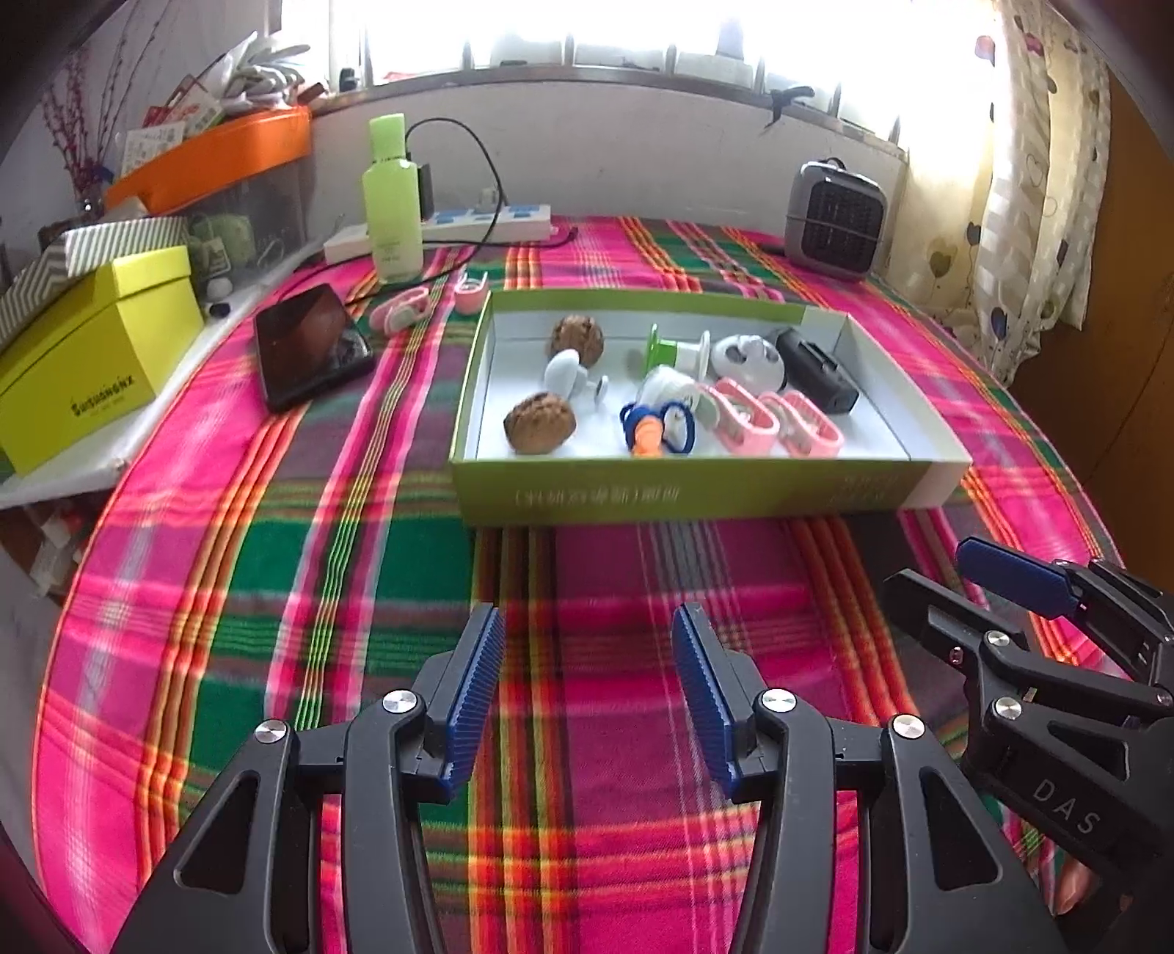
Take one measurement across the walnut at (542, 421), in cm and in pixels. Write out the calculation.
Actual size ≈ 2.9 cm
Edge pixels: (510, 443), (568, 404)
Apparent size = √((568 − 510)² + (443 − 404)²) = 70 px
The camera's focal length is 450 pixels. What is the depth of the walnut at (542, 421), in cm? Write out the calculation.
Depth = focal length × actual size ÷ apparent size = 450 × 2.9 ÷ 70 = 18.6 cm
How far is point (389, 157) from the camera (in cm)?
25.9
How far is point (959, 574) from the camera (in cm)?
16.2
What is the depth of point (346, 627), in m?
0.140
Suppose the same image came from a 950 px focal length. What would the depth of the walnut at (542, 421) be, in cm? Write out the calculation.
Depth = focal length × actual size ÷ apparent size = 950 × 2.9 ÷ 70 = 39.4 cm
